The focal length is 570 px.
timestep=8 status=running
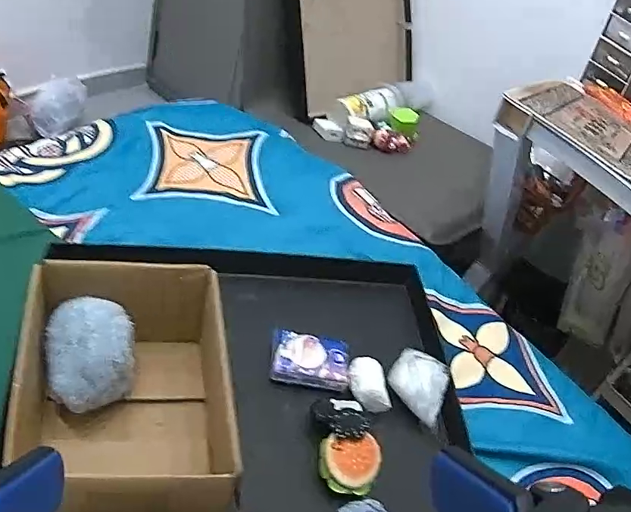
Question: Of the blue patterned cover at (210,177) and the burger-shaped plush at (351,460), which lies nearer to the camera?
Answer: burger-shaped plush

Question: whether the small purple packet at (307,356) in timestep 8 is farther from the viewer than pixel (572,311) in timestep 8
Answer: no

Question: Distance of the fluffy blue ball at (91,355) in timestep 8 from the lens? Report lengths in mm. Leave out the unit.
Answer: 405

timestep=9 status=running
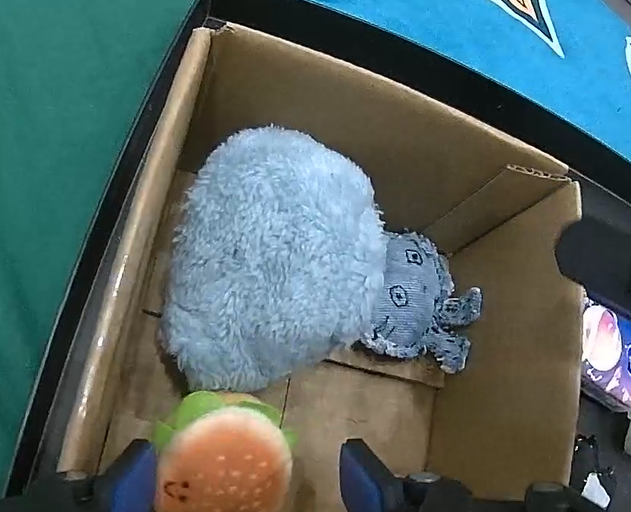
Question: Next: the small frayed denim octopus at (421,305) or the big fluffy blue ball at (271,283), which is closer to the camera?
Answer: big fluffy blue ball

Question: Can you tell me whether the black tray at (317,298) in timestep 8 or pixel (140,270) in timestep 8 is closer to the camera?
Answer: pixel (140,270) in timestep 8

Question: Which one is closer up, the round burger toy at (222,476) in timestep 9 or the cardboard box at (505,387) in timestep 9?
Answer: round burger toy

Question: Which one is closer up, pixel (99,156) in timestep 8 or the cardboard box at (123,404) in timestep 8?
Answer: cardboard box at (123,404) in timestep 8

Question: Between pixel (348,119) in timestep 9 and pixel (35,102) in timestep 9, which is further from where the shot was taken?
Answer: pixel (35,102) in timestep 9

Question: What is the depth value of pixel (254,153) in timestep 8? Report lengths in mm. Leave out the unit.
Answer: 820

